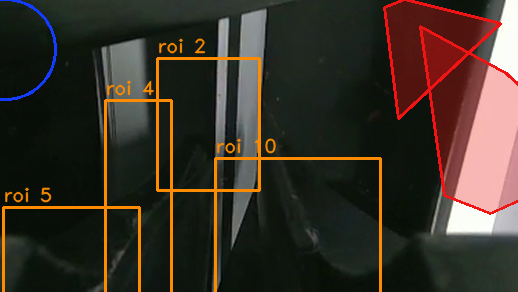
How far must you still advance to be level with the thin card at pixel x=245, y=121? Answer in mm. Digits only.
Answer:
13
